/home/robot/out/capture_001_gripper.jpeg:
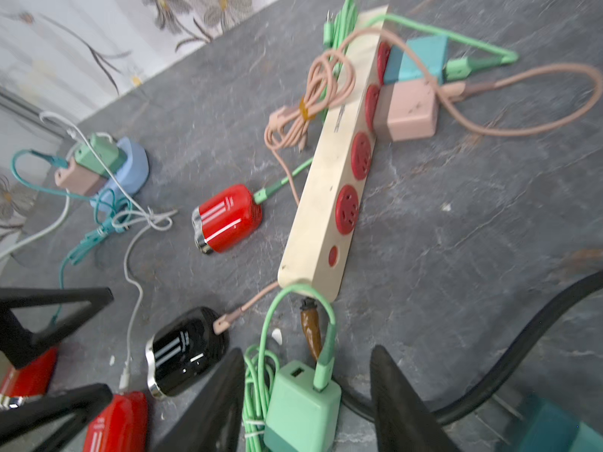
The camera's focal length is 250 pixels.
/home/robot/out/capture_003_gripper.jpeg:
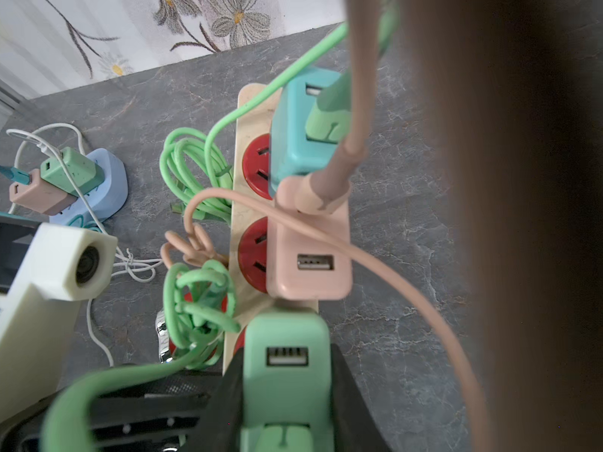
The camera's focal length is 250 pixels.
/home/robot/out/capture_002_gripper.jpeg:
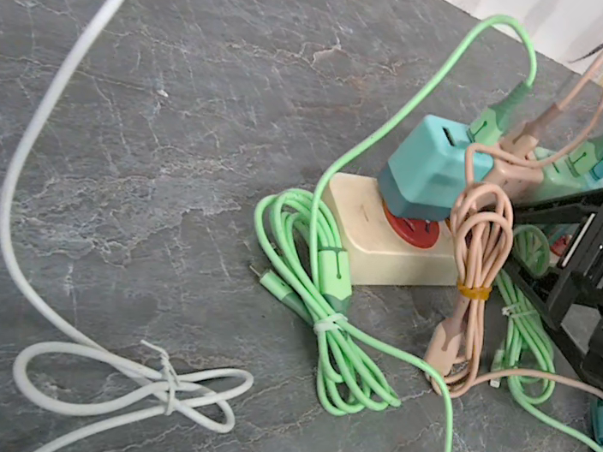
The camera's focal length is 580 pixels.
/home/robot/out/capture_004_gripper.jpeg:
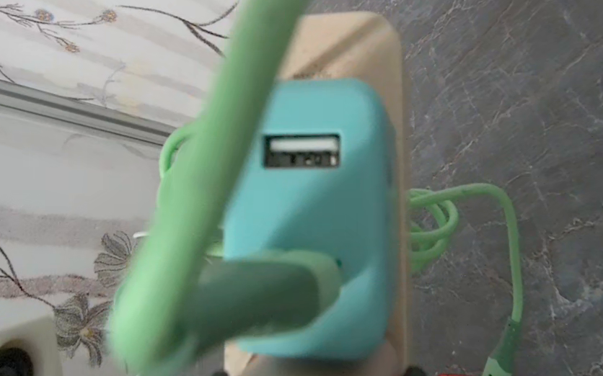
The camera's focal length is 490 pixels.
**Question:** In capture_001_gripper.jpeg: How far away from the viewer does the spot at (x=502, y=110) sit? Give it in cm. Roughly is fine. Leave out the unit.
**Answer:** 19

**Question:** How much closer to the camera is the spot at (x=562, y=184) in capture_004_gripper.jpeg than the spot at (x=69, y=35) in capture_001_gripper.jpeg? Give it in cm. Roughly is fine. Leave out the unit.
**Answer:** 28

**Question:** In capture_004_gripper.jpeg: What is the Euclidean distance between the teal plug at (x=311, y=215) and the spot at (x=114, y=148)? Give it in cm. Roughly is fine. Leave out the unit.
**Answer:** 82

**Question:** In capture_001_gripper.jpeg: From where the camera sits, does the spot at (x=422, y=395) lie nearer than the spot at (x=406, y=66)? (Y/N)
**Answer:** Y

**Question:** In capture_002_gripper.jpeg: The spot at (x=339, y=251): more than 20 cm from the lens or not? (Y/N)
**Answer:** Y

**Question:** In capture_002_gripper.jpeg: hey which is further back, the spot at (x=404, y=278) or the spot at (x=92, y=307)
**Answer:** spot at (x=404, y=278)

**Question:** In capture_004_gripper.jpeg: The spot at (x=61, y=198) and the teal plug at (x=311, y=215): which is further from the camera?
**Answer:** spot at (x=61, y=198)

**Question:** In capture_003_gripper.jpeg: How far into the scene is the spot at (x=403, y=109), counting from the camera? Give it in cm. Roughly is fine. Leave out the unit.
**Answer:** 28

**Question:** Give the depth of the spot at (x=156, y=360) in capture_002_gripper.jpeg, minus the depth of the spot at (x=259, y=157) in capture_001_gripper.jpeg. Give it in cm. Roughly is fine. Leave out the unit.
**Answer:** -7

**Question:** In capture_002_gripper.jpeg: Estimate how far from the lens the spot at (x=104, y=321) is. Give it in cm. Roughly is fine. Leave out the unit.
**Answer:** 23

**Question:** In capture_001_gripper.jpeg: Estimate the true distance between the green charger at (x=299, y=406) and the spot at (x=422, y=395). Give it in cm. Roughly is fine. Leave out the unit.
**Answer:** 8

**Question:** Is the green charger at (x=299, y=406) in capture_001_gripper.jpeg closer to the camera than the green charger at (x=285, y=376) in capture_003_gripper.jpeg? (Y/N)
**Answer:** N

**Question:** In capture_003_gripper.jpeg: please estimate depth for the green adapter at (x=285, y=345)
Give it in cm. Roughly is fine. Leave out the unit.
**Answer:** 7

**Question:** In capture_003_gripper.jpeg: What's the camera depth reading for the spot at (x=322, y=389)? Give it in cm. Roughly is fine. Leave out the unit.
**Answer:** 7

